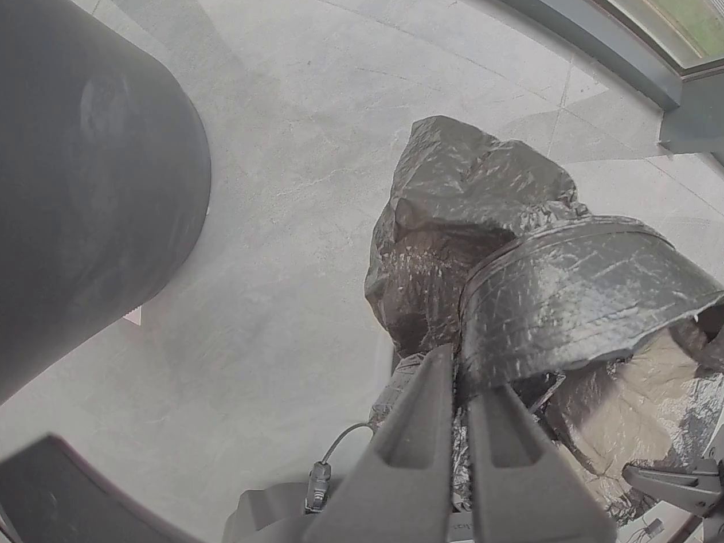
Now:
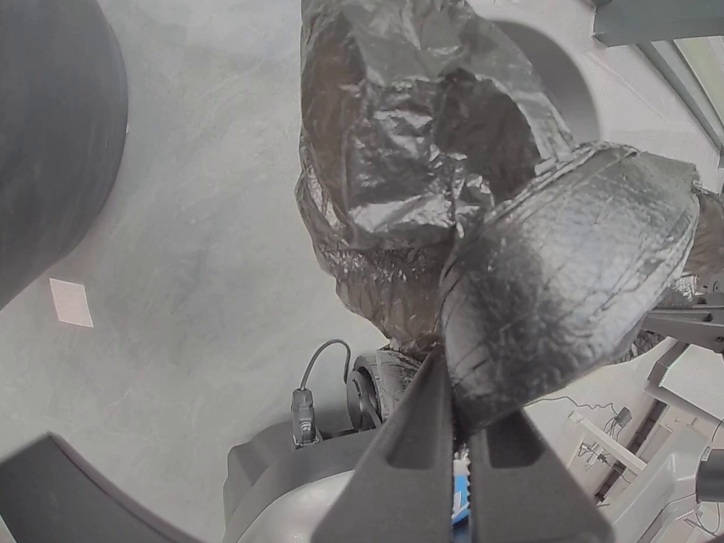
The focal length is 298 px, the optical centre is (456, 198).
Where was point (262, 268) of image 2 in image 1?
[310, 350]
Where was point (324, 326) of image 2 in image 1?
[356, 410]
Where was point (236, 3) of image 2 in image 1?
[313, 113]
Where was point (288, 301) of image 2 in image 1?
[328, 382]
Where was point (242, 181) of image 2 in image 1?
[303, 274]
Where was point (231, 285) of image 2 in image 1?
[279, 358]
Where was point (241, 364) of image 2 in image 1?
[274, 424]
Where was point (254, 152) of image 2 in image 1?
[318, 251]
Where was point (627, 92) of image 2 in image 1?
[693, 198]
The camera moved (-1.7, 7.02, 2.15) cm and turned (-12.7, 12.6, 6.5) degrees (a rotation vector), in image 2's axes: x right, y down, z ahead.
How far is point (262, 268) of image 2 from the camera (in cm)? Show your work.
Same point in image 1: (310, 350)
Lens distortion: too large to triangulate
Estimated depth ≈ 33.1 cm
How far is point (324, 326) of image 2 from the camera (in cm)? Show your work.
Same point in image 1: (356, 410)
Lens distortion: too large to triangulate
Estimated depth ≈ 39.0 cm
